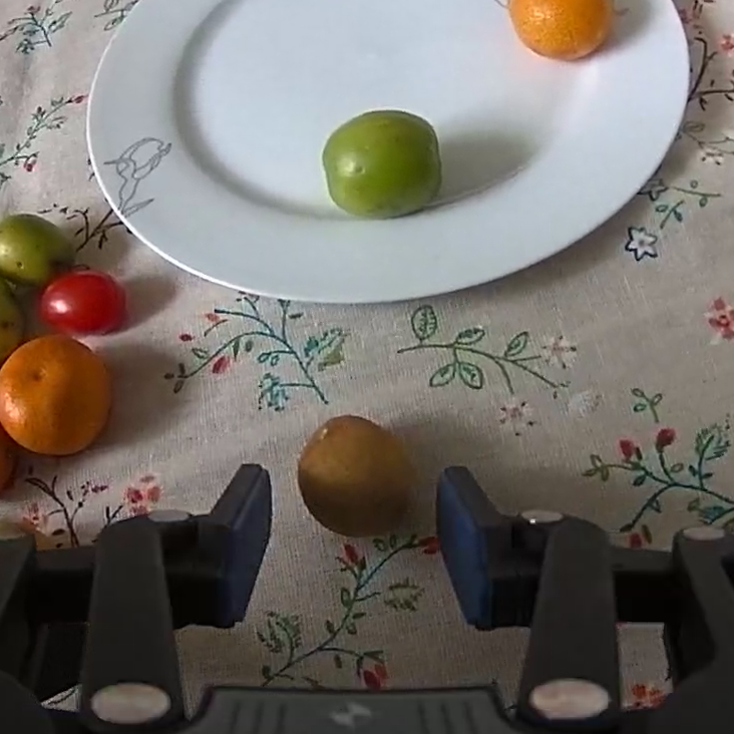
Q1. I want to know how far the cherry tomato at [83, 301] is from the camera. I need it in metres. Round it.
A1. 0.21

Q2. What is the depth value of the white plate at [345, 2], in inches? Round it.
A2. 10

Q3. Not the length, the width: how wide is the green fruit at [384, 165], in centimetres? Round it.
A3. 3

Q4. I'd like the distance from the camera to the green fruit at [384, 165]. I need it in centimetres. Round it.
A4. 19

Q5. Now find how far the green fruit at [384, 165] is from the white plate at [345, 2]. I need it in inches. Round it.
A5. 4

